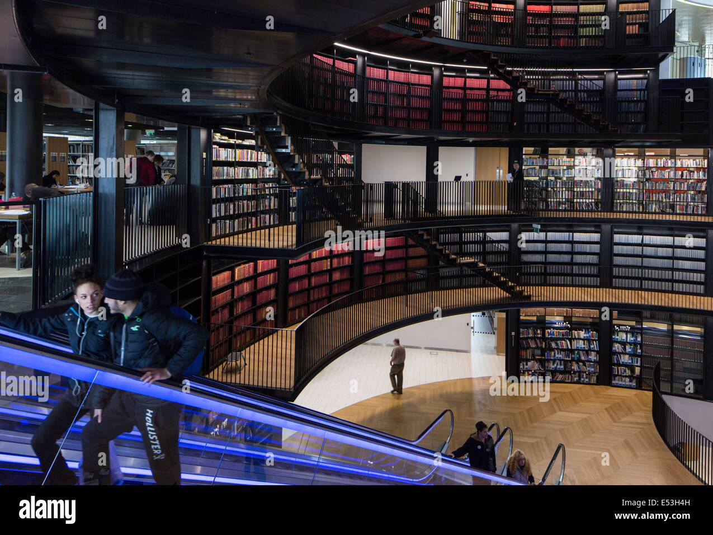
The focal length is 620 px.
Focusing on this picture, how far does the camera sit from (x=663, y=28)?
13780mm

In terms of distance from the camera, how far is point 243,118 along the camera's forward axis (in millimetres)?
9057

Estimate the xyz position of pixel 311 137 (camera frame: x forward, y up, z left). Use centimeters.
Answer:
(965, 201, 70)

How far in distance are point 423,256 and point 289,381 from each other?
845 cm

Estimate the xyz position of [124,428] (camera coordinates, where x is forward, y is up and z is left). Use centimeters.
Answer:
(252, -66, 94)

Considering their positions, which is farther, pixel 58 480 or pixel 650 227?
pixel 650 227

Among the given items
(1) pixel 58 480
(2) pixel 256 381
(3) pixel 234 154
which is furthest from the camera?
(3) pixel 234 154

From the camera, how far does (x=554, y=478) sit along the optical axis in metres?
10.0

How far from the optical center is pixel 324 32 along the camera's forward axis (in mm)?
4070

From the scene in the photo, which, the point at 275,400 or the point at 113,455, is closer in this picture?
the point at 113,455

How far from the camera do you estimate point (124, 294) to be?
2993mm

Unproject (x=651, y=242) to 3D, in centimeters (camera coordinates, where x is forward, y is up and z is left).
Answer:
(1520, 61, -723)

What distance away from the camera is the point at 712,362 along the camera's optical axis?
14292 mm

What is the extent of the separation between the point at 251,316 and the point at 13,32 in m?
7.73

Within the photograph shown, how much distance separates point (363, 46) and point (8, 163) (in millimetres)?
7257

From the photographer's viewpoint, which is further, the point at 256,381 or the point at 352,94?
the point at 352,94

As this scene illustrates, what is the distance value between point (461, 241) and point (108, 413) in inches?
530

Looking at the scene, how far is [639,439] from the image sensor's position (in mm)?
11744

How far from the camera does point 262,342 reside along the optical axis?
31.2 feet

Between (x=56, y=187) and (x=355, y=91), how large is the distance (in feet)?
20.0

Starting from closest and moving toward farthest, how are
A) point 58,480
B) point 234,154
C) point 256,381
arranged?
point 58,480
point 256,381
point 234,154

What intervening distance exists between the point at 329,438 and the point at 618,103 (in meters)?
14.2

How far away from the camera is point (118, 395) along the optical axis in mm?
2577
